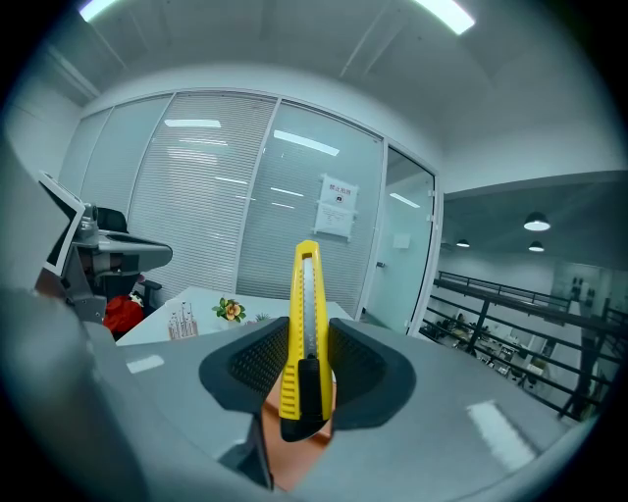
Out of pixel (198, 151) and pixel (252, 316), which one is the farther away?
pixel (198, 151)
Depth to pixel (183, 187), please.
87 cm
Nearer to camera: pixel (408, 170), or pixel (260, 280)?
pixel (260, 280)
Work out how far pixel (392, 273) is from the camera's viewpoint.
168 cm
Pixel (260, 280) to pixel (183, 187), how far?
93 cm
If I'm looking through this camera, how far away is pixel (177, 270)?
90 cm
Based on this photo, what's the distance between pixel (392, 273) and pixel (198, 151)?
229 cm
